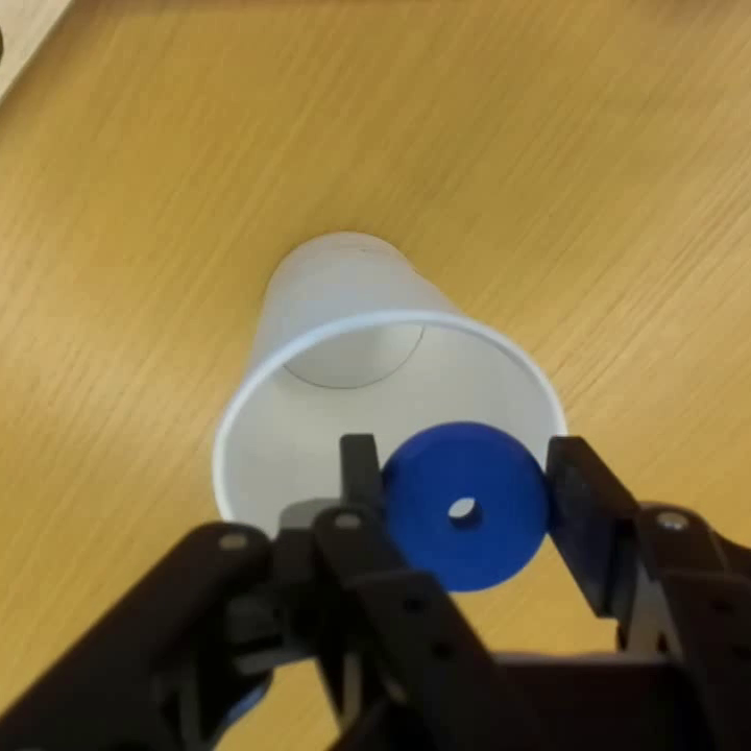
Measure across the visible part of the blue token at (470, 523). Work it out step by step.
Physical size ≈ 3.6 cm
Edge pixels: (452, 423), (482, 589)
Size in the image = √((482 − 452)² + (589 − 423)²) = 169 px
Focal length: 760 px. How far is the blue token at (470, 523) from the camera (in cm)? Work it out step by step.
Distance = focal length × physical size ÷ size in the image = 760 × 3.6 ÷ 169 = 16.2 cm
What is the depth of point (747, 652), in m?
0.09
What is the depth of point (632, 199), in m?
0.28
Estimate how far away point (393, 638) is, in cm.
9.0
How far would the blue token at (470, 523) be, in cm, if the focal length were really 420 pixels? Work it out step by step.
Distance = focal length × physical size ÷ size in the image = 420 × 3.6 ÷ 169 = 8.9 cm
